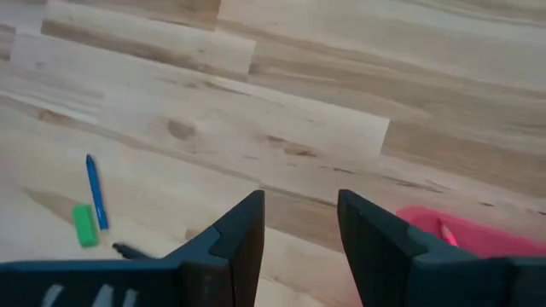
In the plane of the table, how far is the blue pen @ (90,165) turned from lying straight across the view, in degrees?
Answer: approximately 74°
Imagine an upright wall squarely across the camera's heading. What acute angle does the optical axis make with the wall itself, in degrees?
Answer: approximately 14°
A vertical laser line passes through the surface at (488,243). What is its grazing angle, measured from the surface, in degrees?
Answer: approximately 86°
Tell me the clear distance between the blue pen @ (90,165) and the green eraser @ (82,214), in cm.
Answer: approximately 1 cm
